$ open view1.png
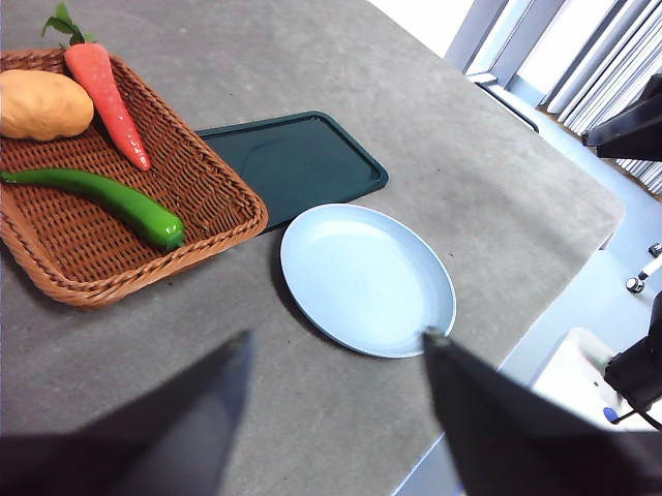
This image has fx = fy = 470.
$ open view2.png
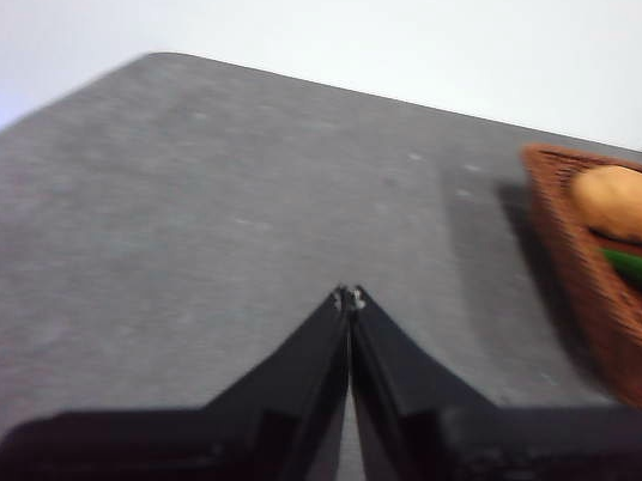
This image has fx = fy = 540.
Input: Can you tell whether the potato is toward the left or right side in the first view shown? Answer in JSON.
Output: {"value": "left"}
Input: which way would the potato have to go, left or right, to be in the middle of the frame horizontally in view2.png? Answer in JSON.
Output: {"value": "left"}
